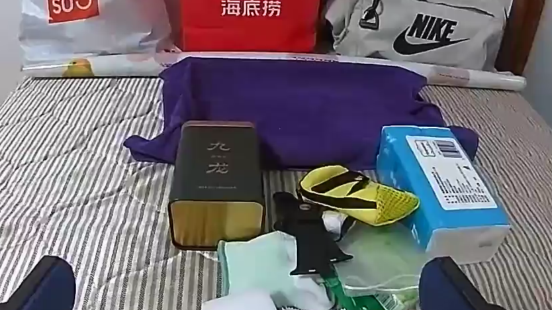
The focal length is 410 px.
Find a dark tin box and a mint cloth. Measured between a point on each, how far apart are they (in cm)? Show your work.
Dark tin box: pixel (215, 183), depth ≈ 34.4 cm
Mint cloth: pixel (256, 264), depth ≈ 33.3 cm
Offset in the image plane ≈ 7.5 cm
Depth offset = 34.4 − 33.3 = 1.1 cm
Straight-line distance = √(offset in the image plane² + depth offset²) = √(7.5² + 1.1²) = 7.6 cm
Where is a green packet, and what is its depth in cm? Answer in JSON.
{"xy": [373, 307], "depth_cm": 30.7}
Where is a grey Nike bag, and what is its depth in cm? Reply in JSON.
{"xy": [420, 19], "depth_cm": 63.0}
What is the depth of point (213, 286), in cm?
33.1
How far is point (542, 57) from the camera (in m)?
0.722
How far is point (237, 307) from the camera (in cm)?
27.7
